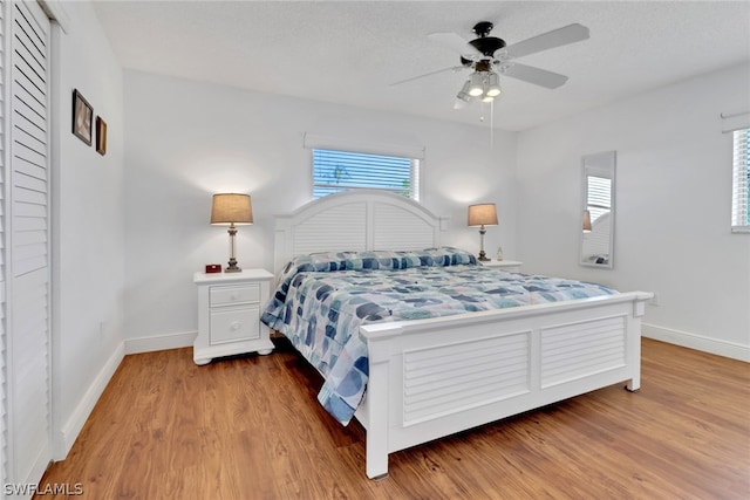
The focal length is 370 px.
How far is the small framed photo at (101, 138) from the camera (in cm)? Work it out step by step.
Edges: (101, 117), (100, 155)
Physical size ~ 24.4 cm
Size in pixels = sqrt((101 - 100)**2 + (155 - 117)**2) = 38 px
Distance from the camera = focal length * physical size / size in pixels = 370 * 24.4 / 38 = 237.6 cm
